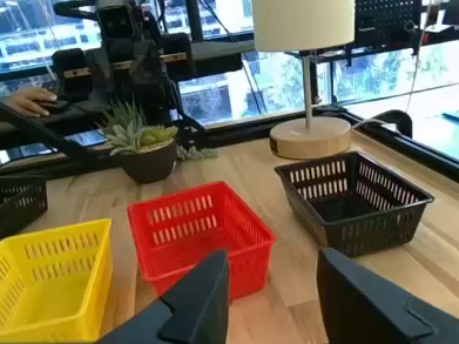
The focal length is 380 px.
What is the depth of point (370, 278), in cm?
8.3
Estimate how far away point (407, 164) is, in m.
0.564
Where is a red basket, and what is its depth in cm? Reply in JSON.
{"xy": [198, 221], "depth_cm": 44.8}
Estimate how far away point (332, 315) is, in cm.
9.1
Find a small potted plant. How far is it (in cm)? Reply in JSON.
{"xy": [141, 143], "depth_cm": 60.1}
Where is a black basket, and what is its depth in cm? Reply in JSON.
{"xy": [357, 206], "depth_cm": 46.7}
